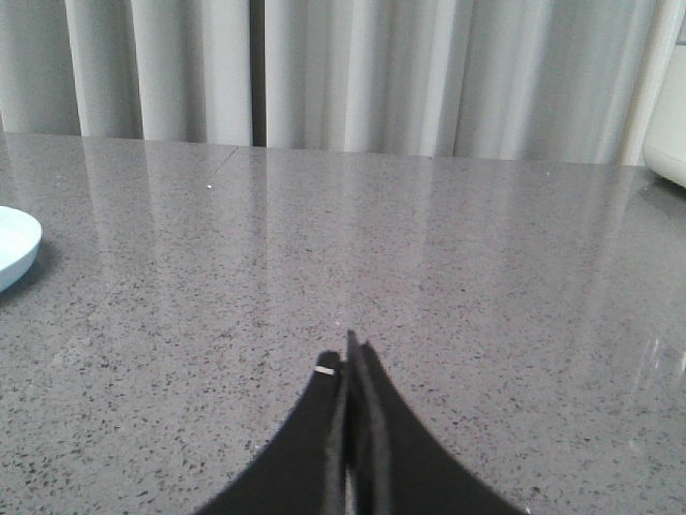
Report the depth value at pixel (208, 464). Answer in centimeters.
About 21.7 cm from the camera.

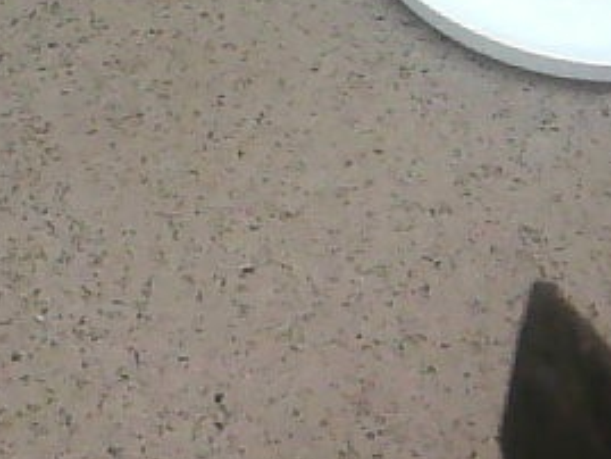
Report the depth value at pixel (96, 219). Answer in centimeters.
About 34.8 cm from the camera.

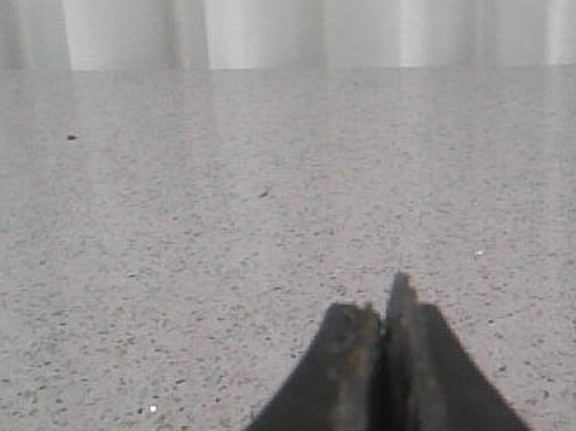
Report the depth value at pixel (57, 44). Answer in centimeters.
About 78.9 cm from the camera.

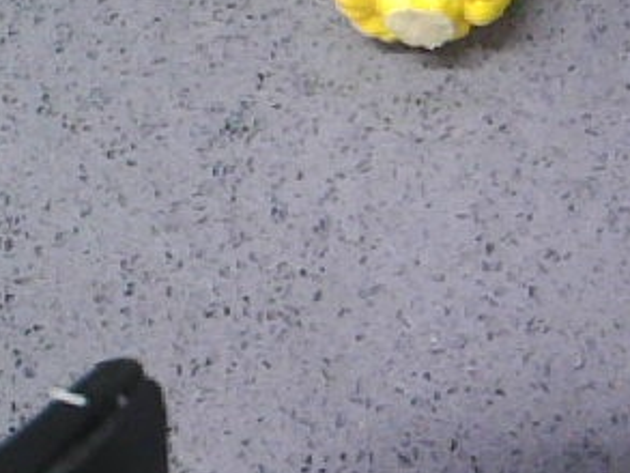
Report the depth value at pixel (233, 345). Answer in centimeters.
About 25.5 cm from the camera.

